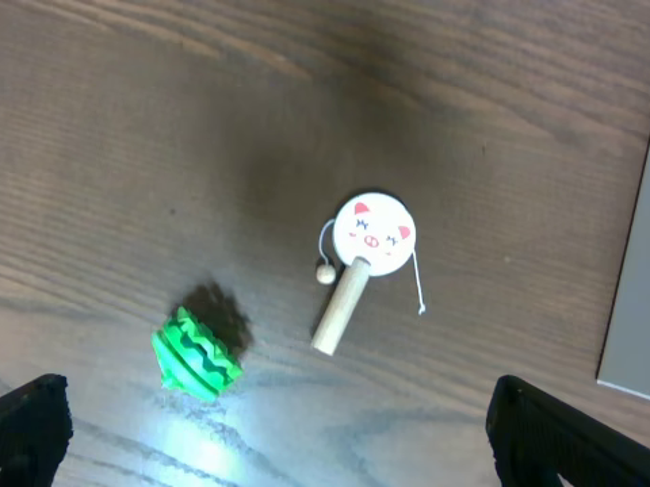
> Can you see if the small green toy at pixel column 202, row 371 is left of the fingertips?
yes
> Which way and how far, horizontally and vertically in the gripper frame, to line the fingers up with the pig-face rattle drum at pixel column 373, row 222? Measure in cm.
6.1 right, 3.4 down
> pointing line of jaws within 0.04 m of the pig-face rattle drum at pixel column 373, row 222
no
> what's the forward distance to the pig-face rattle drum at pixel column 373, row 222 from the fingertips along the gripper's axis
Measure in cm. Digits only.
17.6
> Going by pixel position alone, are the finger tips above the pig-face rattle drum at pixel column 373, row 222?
no
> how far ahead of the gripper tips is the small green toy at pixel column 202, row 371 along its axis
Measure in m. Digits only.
0.103
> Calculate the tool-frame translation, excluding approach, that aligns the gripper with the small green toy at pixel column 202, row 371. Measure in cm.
3.6 left, 8.6 down
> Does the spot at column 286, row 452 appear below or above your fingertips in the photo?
below
